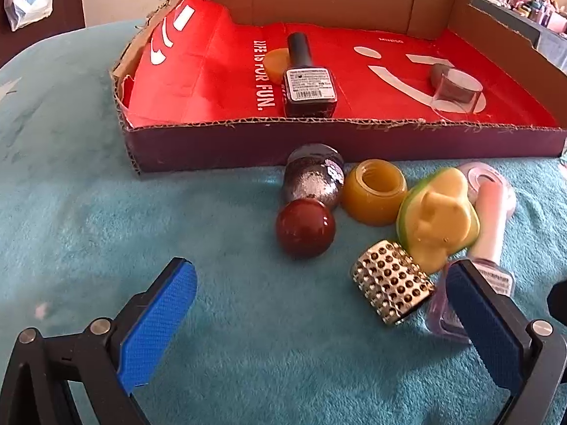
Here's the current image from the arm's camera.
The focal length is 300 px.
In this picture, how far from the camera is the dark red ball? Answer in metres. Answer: 0.124 m.
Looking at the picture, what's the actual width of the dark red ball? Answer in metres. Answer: 0.025 m.
